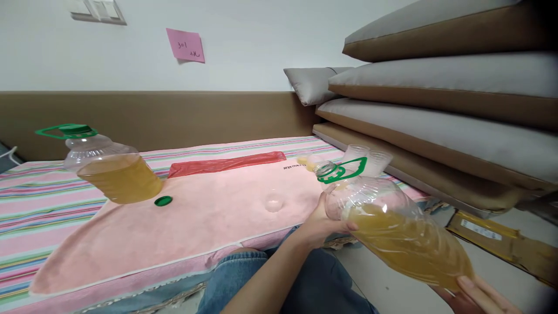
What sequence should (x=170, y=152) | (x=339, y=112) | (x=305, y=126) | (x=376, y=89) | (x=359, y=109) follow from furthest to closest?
(x=305, y=126), (x=170, y=152), (x=339, y=112), (x=359, y=109), (x=376, y=89)

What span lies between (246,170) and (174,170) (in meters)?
0.284

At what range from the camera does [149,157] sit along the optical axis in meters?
0.705

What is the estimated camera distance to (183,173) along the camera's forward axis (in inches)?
21.72

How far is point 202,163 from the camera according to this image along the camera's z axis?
1.999 feet

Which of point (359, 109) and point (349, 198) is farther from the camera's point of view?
point (359, 109)

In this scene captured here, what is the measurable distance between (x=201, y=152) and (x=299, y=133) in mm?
626

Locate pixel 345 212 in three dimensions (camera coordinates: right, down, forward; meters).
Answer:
(0.108, 0.108, 0.207)

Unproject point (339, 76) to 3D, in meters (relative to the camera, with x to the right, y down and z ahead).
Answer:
(0.281, -0.456, 0.591)

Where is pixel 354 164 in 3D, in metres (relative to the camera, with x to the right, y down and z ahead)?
(0.272, 0.029, 0.470)

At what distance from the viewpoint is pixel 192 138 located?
86.9 cm

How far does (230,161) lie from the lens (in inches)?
24.54

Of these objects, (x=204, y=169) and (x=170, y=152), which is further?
(x=170, y=152)

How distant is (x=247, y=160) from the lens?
619 mm

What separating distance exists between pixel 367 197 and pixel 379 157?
0.352m

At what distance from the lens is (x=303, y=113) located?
90.2 cm

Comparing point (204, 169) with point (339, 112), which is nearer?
point (204, 169)

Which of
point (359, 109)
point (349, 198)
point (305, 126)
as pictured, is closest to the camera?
point (349, 198)

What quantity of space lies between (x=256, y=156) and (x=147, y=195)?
1.353 feet

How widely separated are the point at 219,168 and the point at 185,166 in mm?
139

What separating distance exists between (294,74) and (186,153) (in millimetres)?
806

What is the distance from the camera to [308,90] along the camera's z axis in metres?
0.715

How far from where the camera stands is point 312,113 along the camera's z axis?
37.61 inches
